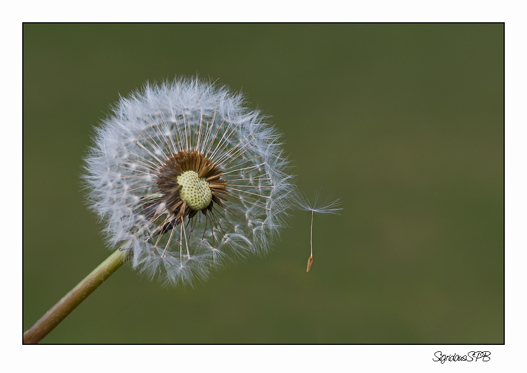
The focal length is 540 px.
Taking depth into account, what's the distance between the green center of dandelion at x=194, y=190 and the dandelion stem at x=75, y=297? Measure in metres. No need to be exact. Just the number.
0.03
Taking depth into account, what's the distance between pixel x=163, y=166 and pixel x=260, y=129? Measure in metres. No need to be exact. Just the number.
0.03
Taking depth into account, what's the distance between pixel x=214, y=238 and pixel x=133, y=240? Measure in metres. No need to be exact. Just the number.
0.02
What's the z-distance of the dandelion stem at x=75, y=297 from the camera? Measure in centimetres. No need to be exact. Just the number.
11
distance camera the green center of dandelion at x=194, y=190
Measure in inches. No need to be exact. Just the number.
5
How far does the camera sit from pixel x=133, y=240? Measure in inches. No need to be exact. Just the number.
5
